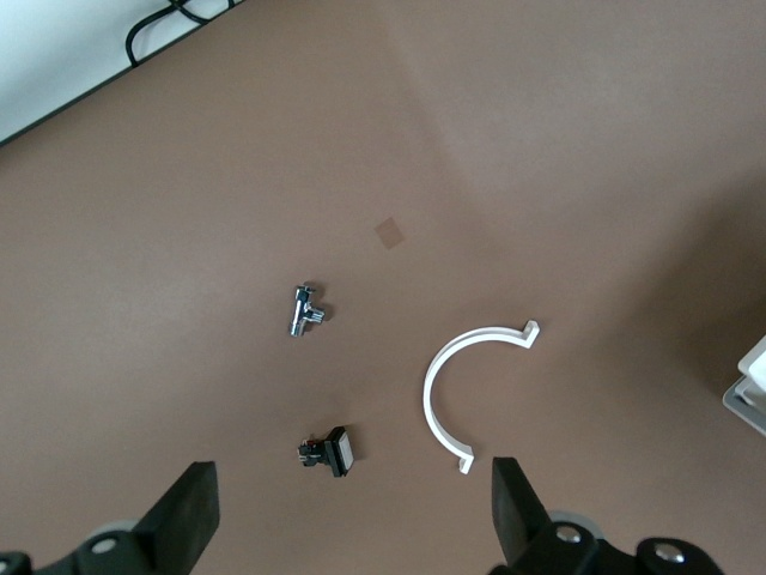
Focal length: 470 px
TCP lateral offset to the white curved strip	right by 5 inches
TCP to the white curved strip along tool axis	14 inches
